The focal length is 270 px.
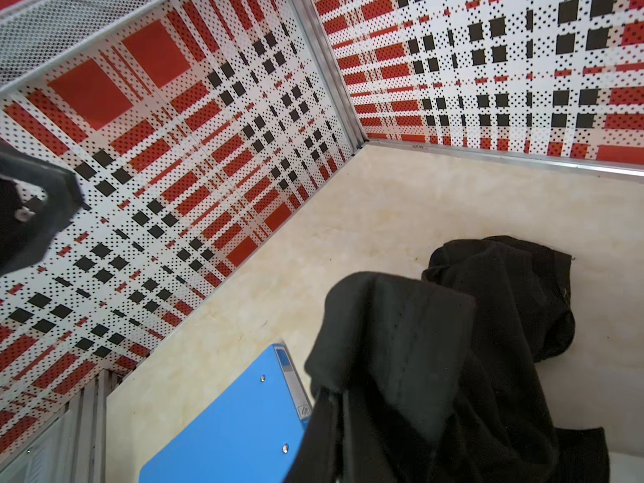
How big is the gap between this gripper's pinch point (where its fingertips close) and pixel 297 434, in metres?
0.25

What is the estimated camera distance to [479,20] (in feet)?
1.17

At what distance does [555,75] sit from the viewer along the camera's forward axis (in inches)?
13.30

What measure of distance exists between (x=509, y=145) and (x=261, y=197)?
1.689 feet

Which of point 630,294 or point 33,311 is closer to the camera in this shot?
point 630,294

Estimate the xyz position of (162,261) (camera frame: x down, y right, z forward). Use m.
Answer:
(0.037, -0.314, 0.571)

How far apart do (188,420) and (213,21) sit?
1.973 feet

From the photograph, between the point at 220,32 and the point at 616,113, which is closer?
the point at 616,113

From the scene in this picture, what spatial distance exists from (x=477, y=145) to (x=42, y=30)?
0.67 meters

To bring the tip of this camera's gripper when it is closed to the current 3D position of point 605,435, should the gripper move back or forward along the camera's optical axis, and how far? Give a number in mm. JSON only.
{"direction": "forward", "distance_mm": 98}

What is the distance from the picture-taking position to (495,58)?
37.7 cm

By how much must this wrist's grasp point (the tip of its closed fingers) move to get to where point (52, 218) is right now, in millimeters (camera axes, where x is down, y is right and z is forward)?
(-58, -129, 39)

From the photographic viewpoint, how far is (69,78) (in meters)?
0.42

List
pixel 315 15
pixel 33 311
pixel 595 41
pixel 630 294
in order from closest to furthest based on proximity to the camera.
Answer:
pixel 630 294 → pixel 595 41 → pixel 33 311 → pixel 315 15

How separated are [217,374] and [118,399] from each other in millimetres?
212

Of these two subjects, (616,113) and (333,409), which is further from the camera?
(616,113)

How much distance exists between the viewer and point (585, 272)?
26.5cm

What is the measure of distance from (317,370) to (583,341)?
29.0 centimetres

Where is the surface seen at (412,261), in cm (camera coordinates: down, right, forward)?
(2.7, 13.2, 37.9)

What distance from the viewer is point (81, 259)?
0.50 m

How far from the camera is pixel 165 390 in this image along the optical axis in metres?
0.45

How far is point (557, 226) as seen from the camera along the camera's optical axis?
30.8cm

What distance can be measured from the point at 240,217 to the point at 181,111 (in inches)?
8.79

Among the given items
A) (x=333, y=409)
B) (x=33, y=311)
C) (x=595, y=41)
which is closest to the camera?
(x=333, y=409)

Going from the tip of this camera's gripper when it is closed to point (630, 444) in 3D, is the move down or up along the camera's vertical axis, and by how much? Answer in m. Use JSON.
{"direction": "down", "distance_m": 0.092}

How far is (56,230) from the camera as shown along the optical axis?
13.8cm

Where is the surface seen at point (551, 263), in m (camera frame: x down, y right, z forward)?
(0.022, 0.241, 0.265)
